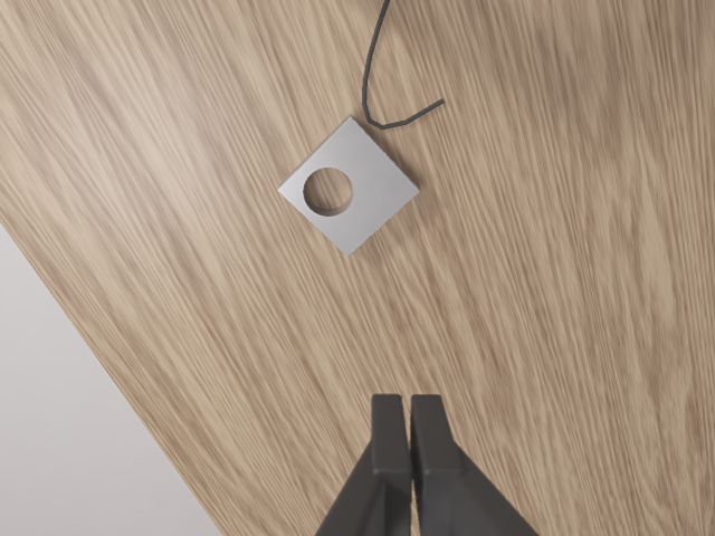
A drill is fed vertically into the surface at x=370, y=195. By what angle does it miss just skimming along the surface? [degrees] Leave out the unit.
90
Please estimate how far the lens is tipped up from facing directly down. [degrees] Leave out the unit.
24
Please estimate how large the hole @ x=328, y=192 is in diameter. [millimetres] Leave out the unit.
36
